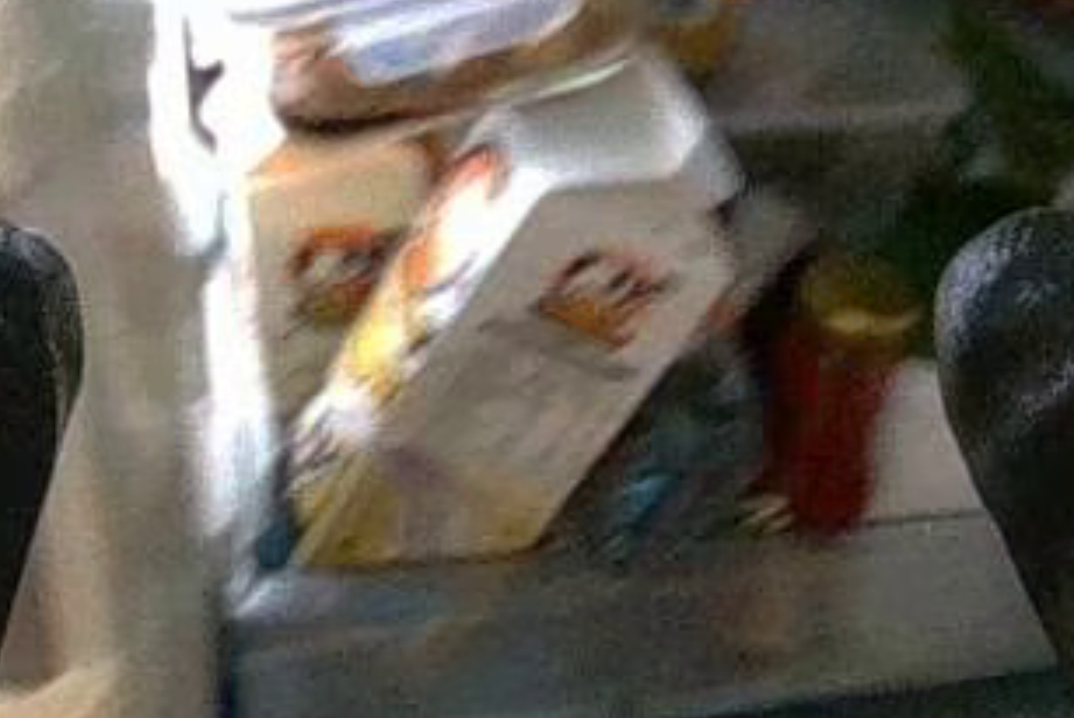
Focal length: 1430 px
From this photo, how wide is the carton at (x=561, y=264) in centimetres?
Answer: About 9.0 centimeters.
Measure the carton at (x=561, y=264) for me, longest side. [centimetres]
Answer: About 18.4 centimeters.
